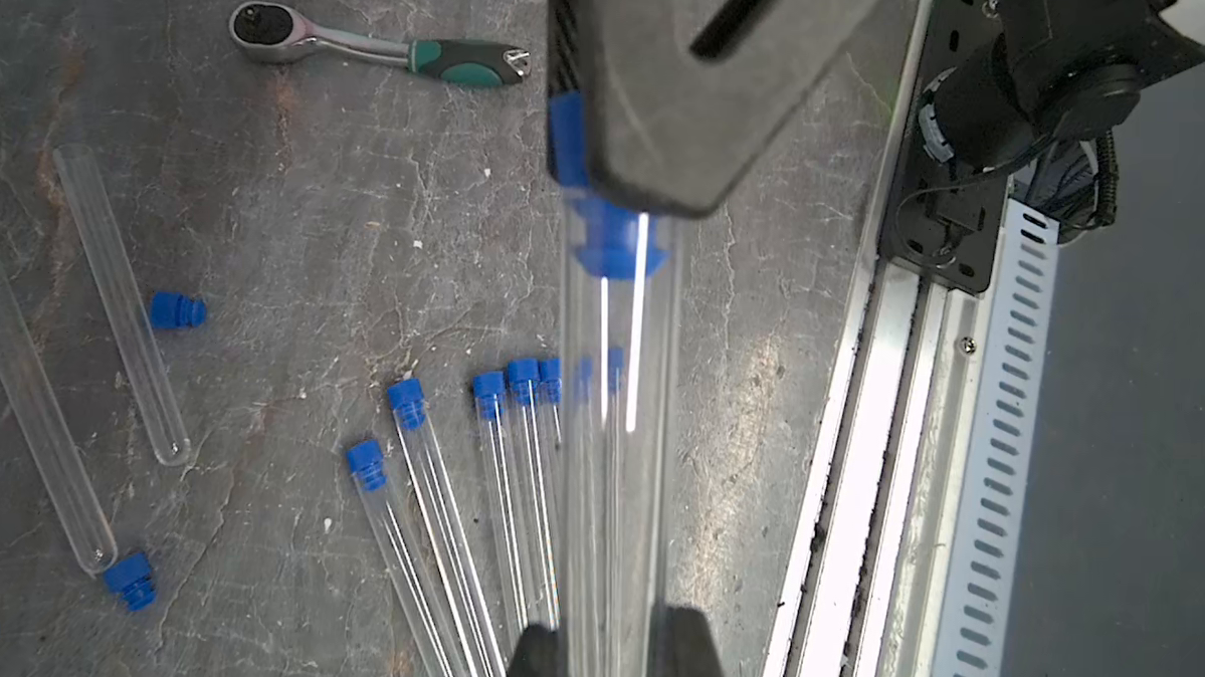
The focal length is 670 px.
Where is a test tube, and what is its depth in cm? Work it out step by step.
Position in the image: (74, 162)
Edge pixels: (70, 145), (177, 464)
Size in the image = sqrt((177 - 70)**2 + (464 - 145)**2) = 336 px
True size ~ 15.2 cm
Distance = focal length * true size / size in the image = 670 * 15.2 / 336 = 30.3 cm
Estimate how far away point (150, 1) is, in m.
0.352
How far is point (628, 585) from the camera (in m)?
0.088
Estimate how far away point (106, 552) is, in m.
0.286
